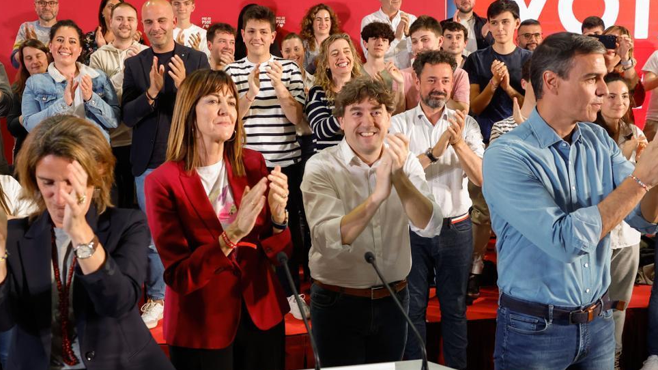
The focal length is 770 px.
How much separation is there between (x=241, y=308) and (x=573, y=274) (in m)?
1.06

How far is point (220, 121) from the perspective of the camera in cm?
259

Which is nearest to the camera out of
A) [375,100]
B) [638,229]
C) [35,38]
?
[638,229]

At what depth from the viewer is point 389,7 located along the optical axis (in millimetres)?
6193

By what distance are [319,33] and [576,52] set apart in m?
3.59

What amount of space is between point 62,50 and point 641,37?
5.85 meters

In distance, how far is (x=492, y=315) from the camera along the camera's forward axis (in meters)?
4.33

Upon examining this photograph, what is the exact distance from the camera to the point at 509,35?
5.37 meters

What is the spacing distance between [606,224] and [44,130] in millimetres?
1474

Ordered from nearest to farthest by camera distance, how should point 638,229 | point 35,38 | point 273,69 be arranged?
point 638,229, point 273,69, point 35,38

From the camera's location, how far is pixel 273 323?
2.58 metres

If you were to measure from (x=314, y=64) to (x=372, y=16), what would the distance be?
3.40 ft

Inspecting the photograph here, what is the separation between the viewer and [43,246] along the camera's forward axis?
195cm

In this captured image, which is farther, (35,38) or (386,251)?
(35,38)

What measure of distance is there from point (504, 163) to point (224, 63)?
116 inches

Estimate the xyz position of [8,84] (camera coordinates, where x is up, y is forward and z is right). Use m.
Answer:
(0.64, 4.90, -2.03)

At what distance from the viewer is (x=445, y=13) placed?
7190mm

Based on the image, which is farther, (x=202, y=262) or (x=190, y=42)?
(x=190, y=42)

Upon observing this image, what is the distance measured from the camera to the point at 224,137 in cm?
260

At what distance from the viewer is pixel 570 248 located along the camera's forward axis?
2.02m

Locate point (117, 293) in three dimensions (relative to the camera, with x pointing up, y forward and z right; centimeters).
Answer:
(-27, 188, -52)

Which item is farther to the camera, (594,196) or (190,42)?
(190,42)

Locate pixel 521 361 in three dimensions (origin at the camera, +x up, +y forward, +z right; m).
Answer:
(-0.51, 2.21, 0.55)
